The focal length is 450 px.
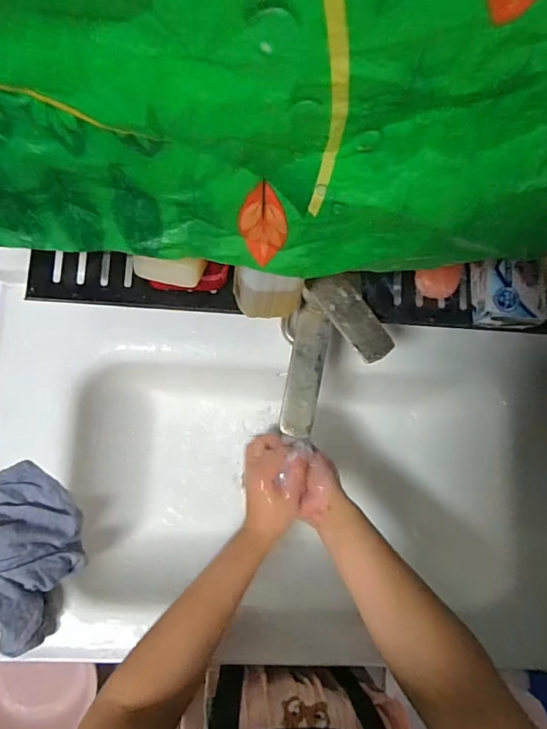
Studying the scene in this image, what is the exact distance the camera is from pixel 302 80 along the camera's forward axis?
6.06 inches

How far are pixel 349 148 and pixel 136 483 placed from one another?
1.900 feet

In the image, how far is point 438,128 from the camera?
18.1 centimetres

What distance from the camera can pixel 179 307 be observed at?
462mm

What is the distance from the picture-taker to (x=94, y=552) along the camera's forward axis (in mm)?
582

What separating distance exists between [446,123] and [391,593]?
393 mm

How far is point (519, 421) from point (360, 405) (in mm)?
228

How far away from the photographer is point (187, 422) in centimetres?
69.9

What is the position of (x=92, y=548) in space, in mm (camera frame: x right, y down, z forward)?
(-249, 254, 581)

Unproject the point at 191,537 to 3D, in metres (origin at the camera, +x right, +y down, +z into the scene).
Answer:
(-0.128, 0.270, 0.663)

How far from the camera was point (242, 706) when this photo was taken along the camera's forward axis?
0.439 metres

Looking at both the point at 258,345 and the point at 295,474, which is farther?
the point at 258,345

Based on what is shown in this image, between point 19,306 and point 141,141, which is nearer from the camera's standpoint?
point 141,141

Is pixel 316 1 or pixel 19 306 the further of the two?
pixel 19 306

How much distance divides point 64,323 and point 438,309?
49.2cm

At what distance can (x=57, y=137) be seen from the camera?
192mm

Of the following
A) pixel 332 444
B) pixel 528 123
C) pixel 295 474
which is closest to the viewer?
pixel 528 123

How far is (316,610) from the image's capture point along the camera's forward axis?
568mm

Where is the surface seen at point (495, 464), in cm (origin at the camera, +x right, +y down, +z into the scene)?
(32.7, 15.0, 65.4)

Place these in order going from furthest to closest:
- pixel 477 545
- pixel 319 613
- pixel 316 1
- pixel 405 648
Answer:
pixel 477 545
pixel 319 613
pixel 405 648
pixel 316 1

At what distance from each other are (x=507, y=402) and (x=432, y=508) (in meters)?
0.193

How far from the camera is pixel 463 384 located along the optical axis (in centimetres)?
68.5

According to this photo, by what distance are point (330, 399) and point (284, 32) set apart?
0.629 metres
